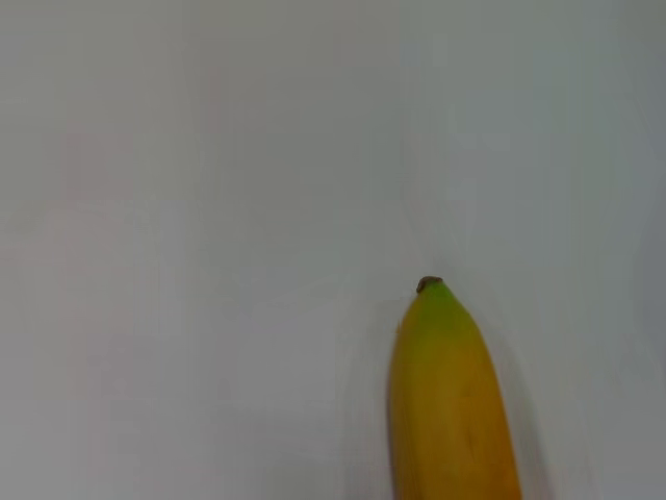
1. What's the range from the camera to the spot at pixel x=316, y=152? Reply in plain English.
About 10.9 inches from the camera.
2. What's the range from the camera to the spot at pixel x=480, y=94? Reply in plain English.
About 11.2 inches from the camera.
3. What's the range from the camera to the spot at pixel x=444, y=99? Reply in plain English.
About 11.2 inches from the camera.
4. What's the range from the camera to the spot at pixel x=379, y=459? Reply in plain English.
About 9.0 inches from the camera.
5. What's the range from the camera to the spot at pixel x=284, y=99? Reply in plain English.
About 11.3 inches from the camera.
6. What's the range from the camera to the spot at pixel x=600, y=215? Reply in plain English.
About 10.3 inches from the camera.
